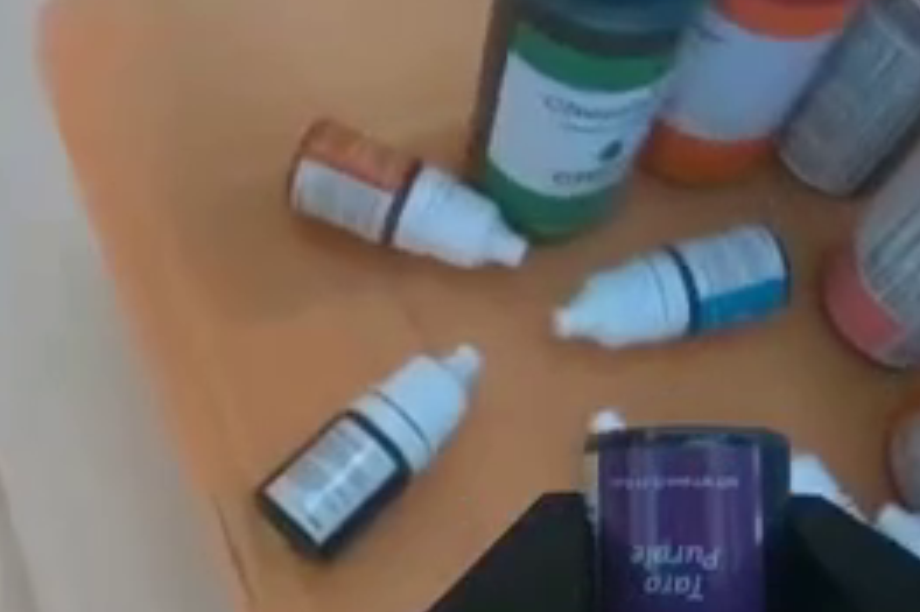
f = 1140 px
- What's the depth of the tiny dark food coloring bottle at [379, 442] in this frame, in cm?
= 20.3
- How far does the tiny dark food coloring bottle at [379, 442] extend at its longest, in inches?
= 1.9
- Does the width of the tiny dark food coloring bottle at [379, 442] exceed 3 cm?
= Nope.
